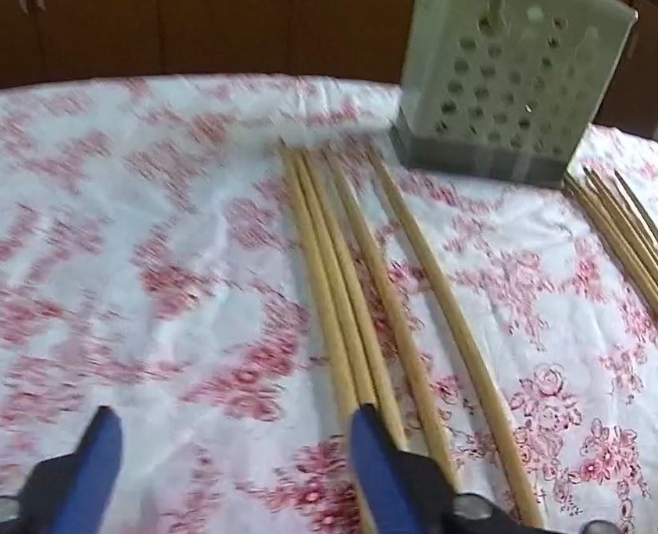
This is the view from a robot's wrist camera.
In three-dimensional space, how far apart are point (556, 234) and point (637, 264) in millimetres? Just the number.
64
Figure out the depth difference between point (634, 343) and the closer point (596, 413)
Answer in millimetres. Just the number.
36
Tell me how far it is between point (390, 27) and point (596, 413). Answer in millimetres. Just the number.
1397
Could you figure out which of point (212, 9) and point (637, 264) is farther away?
point (212, 9)
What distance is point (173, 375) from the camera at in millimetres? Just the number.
174
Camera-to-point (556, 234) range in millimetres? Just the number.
283
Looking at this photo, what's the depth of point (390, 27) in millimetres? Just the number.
1338
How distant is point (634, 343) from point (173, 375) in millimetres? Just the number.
238
